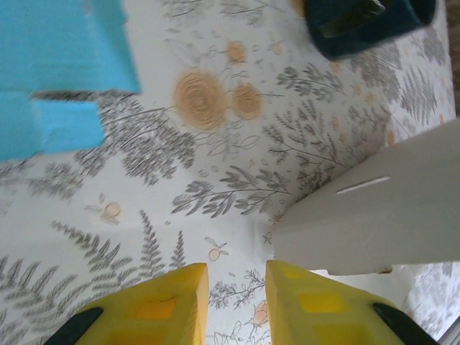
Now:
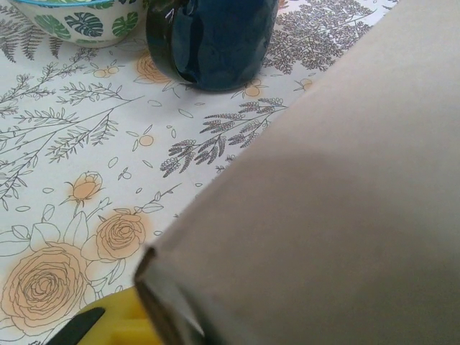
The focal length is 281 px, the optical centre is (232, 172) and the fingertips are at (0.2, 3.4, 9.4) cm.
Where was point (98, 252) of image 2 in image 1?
[232, 104]
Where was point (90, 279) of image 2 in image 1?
[225, 118]
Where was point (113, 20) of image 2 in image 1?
out of view
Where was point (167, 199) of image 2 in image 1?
[274, 100]
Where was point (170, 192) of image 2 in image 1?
[277, 97]
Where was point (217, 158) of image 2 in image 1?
[304, 95]
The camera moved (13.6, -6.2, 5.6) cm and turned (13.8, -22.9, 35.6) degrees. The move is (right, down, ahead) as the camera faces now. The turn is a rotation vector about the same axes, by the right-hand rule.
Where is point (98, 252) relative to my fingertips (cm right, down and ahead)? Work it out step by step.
In image 1: (232, 104)
Lens distortion: small
Without the rotation = (232, 104) rotated by (-13.8, 22.9, -35.6) degrees = (320, 146)
Disparity in x = 320 - 98 = 222 px
Pixels from centre = 320 - 232 = 88 px
Depth = (focal length * move right - pixels from centre * move ahead) / disparity = (281 * 13.6 - 88 * 5.6) / 222 = (3821.6 - 492.8) / 222 = 3328.8 / 222 = 15.0 cm
Right of the camera = (x - centre x) * depth / focal length = (98 - 232) * 15.0 / 281 = -7.2 cm
Down from the camera = (y - centre y) * depth / focal length = (252 - 172) * 15.0 / 281 = 4.3 cm
Offset = (right, down, depth) - fingertips = (-7.2, 4.3, 15.0) - (0.2, 3.4, 9.4) = (-7.4, 0.9, 5.6) cm
Between the fingers? no
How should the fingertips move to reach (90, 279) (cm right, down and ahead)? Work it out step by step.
In image 1: (225, 118)
Lens distortion: small
Without the rotation = (225, 118) rotated by (-13.8, 22.9, -35.6) degrees = (323, 161)
Disparity in x = 323 - 90 = 233 px
Pixels from centre = 323 - 232 = 91 px
Depth = (focal length * move right - pixels from centre * move ahead) / disparity = (281 * 13.6 - 91 * 5.6) / 233 = (3821.6 - 509.6) / 233 = 3312 / 233 = 14.2 cm
Right of the camera ≈ -7.3 cm
Down from the camera ≈ 5.5 cm
Offset = (right, down, depth) - fingertips = (-7.3, 5.5, 14.2) - (0.2, 3.4, 9.4) = (-7.5, 2.1, 4.8) cm
Between the fingers? no
